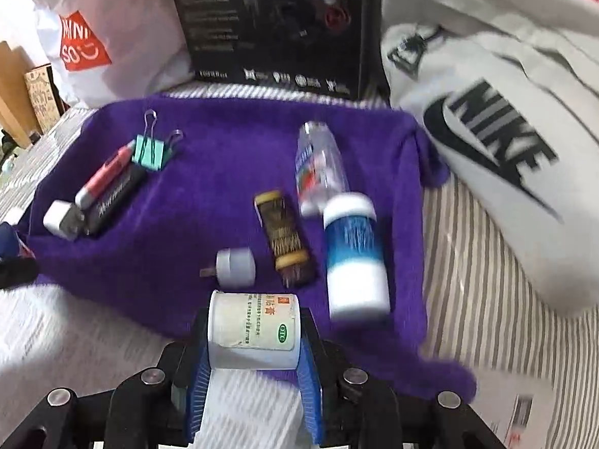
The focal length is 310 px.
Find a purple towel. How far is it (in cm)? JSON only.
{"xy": [192, 211], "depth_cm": 25.2}
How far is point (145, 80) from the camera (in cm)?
35.3
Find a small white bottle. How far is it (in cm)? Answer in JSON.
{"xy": [356, 271], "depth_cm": 16.7}
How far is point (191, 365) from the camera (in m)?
0.085
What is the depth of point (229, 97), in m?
0.282
